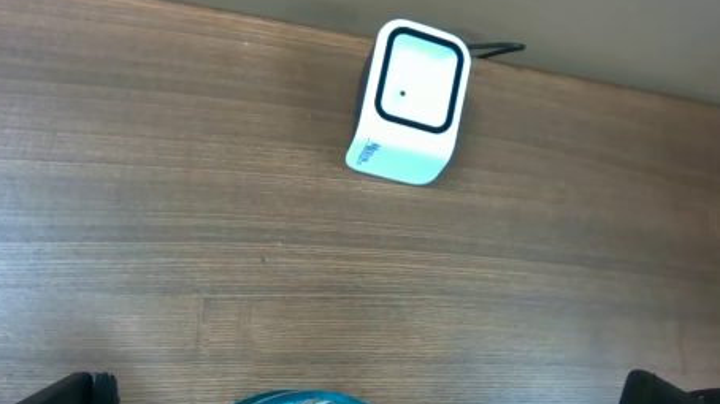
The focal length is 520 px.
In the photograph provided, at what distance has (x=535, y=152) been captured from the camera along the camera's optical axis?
1.851 ft

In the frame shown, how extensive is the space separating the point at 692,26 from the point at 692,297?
11.62 inches

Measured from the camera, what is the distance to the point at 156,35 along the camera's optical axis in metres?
0.485

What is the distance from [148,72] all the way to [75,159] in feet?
0.341

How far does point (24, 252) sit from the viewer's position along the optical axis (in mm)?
388

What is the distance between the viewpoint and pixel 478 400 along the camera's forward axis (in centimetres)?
44.6

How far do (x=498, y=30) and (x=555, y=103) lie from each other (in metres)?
0.111

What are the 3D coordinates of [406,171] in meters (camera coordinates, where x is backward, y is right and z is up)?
(-0.482, 0.044, 0.028)

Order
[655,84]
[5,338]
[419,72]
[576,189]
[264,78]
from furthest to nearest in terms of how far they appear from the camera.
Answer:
[655,84]
[576,189]
[264,78]
[419,72]
[5,338]

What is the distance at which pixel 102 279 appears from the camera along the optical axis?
15.58 inches

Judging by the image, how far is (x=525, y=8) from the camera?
0.532 meters

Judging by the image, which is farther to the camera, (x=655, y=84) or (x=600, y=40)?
(x=655, y=84)

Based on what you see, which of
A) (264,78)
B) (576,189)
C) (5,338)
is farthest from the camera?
(576,189)

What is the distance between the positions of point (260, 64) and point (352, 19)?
0.373 ft

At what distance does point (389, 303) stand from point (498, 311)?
0.110m

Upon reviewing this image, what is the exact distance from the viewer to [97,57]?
46.1 centimetres

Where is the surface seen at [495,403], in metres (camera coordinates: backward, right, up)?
(-0.449, 0.121, -0.179)

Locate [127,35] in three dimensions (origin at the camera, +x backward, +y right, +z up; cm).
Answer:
(-47.7, -21.4, 15.3)

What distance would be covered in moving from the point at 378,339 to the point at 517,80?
0.346m

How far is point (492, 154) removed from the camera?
54.7cm

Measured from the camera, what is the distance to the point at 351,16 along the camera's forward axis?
1.778 ft

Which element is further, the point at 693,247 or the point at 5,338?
the point at 693,247
